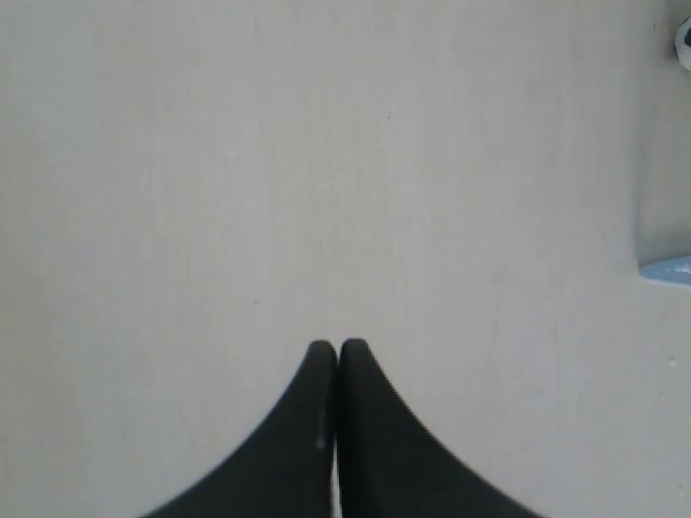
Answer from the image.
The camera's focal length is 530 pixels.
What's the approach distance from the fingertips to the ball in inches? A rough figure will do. Around 9 inches.
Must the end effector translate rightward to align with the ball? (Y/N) Y.
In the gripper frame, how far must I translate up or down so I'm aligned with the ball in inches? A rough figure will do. 3 inches up.
